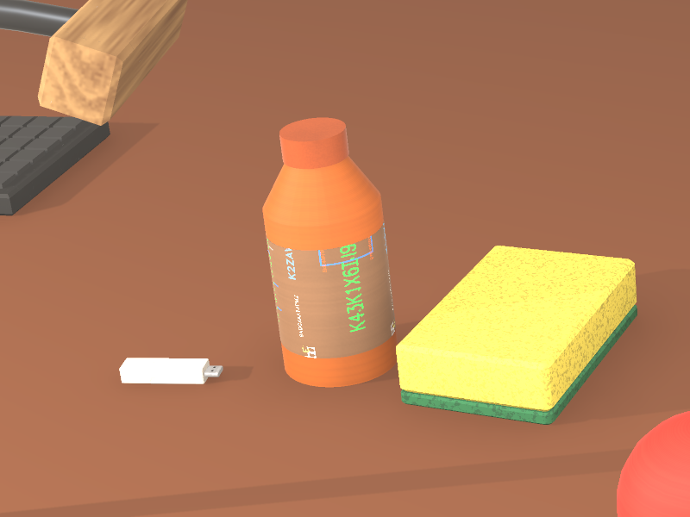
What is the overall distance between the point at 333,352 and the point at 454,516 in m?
0.130

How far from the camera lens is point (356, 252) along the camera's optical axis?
83.9cm

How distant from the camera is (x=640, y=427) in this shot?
79.8 centimetres

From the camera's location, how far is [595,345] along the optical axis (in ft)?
2.774

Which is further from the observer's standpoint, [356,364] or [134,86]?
[356,364]

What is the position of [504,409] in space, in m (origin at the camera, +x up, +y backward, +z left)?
(-0.066, -0.815, -0.069)

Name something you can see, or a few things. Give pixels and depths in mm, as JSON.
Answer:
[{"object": "sponge", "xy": [518, 334], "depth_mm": 825}, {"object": "plug", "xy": [167, 370], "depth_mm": 881}]

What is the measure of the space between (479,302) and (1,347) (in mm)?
249

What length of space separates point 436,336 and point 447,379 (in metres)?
0.021

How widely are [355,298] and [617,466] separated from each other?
147mm

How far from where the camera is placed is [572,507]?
29.39 inches

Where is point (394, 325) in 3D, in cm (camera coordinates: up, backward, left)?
(-3.1, -87.5, -2.3)

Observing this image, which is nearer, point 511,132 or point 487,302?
point 487,302

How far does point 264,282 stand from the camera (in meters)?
0.978

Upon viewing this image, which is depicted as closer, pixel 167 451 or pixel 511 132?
pixel 167 451

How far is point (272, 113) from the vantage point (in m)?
1.218

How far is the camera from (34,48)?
1.412 m

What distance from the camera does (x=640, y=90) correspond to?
117.9 centimetres
